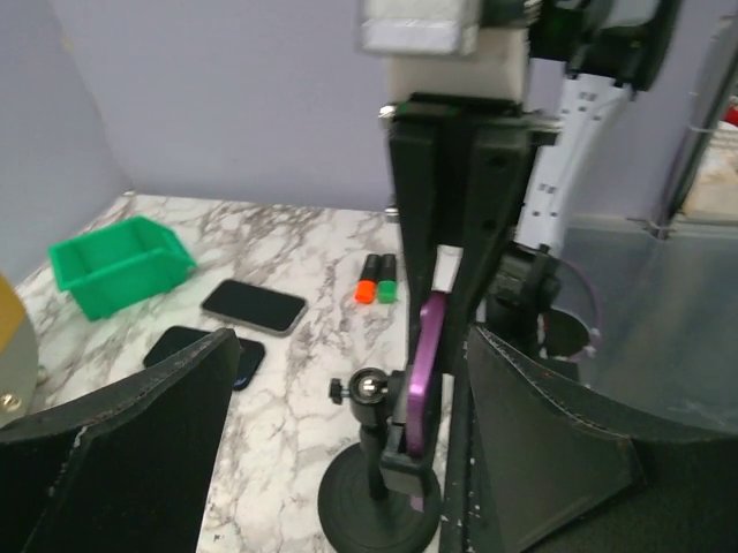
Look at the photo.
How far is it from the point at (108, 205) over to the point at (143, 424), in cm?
98.8 centimeters
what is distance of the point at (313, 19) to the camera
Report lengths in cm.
68.8 centimeters
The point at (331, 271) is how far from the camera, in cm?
72.8 centimeters
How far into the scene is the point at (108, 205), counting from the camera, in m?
0.921 meters
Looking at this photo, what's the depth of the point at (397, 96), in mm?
208 millimeters
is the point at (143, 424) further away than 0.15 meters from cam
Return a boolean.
false
